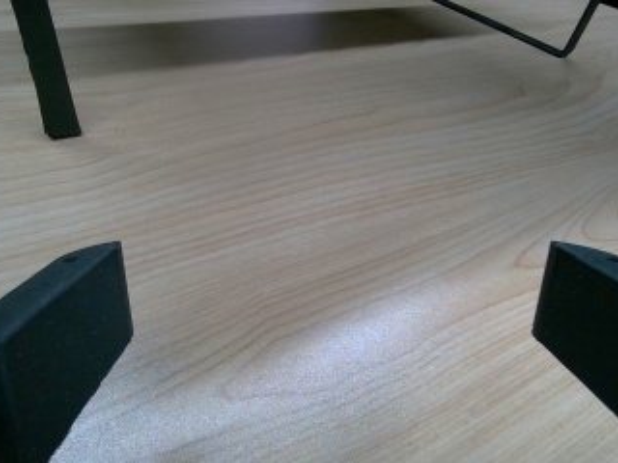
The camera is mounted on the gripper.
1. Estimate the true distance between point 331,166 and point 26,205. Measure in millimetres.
138mm
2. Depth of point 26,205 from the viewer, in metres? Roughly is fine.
0.16m
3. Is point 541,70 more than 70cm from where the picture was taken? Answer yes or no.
No
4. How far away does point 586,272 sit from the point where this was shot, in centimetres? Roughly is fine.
8cm
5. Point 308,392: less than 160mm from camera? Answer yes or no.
Yes
